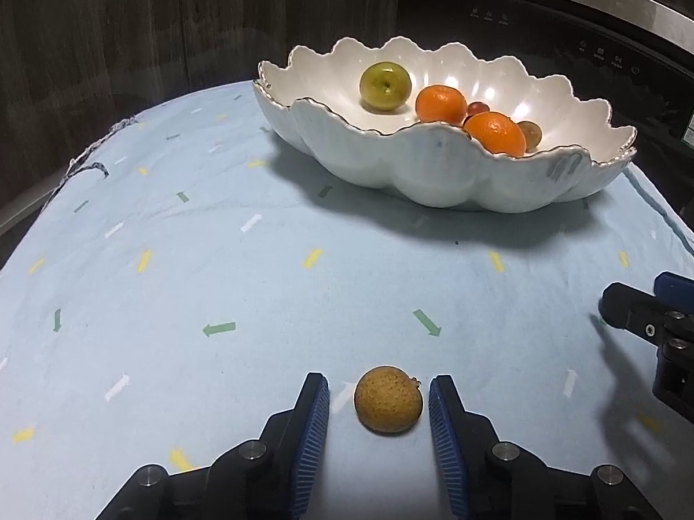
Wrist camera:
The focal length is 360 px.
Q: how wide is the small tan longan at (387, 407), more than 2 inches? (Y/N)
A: N
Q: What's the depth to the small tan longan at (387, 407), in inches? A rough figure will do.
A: Estimated at 4 inches.
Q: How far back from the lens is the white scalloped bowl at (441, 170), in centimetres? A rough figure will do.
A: Estimated at 15 centimetres.
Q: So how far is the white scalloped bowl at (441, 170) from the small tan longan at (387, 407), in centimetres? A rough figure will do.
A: Looks like 10 centimetres.
